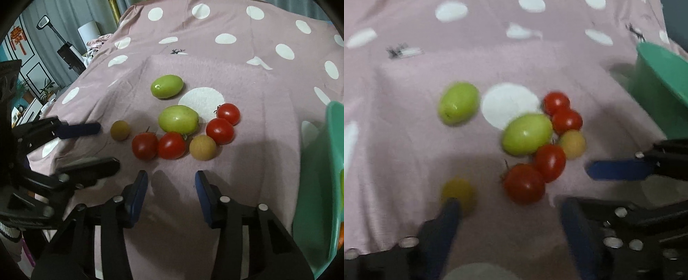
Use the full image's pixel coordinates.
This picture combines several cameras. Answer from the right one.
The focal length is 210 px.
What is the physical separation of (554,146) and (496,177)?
0.054 metres

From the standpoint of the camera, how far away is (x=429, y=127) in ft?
0.632

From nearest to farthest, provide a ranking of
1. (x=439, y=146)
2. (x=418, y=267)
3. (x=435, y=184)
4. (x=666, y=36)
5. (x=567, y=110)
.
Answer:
(x=418, y=267), (x=435, y=184), (x=439, y=146), (x=567, y=110), (x=666, y=36)

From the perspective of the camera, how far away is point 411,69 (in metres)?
0.219

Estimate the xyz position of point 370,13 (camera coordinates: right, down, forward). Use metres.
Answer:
(-0.323, -0.287, 0.323)

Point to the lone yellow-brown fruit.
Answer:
(457,193)

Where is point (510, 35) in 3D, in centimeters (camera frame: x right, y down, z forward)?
(-0.9, -17.7, 32.5)

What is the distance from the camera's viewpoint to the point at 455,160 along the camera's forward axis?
0.582ft

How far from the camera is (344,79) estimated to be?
0.225 m

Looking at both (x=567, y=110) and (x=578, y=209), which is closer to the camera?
(x=578, y=209)

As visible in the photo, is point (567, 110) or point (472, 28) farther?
point (472, 28)

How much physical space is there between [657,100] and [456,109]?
0.689ft

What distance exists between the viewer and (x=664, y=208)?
0.298ft

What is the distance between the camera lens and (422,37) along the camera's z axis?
31.8 cm

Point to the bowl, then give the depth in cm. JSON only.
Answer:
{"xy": [670, 87], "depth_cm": 16.7}

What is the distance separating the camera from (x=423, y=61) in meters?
0.227

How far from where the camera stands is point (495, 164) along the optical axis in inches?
7.14

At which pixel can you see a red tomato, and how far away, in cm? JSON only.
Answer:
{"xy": [524, 184], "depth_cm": 14.8}

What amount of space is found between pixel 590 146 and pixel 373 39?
42.0 centimetres

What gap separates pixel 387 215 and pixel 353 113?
0.124 m
